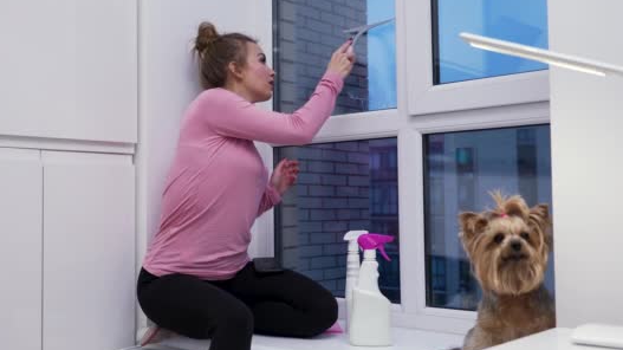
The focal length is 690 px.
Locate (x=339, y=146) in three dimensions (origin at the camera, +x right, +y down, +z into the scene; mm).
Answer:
(86, -88, 2106)

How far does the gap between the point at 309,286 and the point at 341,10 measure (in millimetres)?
839

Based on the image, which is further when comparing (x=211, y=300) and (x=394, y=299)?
(x=394, y=299)

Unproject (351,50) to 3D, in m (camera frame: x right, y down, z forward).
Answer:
(0.11, -0.35, 1.96)

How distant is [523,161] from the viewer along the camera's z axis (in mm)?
1708

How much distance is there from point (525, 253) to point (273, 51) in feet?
3.85

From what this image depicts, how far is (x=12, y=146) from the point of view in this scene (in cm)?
166

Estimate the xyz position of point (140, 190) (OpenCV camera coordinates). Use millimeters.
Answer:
(-479, 45, 1920)

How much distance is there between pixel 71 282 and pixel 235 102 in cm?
62

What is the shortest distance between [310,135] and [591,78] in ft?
2.48

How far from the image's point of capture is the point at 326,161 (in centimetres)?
213

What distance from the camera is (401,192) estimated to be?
1908 millimetres

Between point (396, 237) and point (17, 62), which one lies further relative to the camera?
point (396, 237)

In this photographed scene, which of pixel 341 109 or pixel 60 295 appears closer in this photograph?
pixel 60 295

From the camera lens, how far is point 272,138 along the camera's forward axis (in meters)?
1.83

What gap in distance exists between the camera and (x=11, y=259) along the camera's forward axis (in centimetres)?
163

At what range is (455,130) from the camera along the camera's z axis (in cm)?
183

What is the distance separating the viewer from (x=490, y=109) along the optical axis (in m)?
1.74

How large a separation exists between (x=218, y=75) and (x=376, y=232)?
65 cm

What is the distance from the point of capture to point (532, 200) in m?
1.68

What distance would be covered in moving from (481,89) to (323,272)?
2.52 feet
